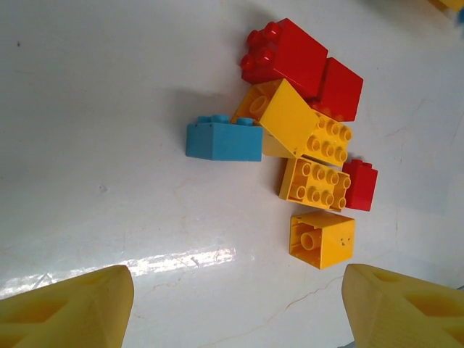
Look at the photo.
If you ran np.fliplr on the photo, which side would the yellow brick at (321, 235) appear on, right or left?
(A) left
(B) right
A
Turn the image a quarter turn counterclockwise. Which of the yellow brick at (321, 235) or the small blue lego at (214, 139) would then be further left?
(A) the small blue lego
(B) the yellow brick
A
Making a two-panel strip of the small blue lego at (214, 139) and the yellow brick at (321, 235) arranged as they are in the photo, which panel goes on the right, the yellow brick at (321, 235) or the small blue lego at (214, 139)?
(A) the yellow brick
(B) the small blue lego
A
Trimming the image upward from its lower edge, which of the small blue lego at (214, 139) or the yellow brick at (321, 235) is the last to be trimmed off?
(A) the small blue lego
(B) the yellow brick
A
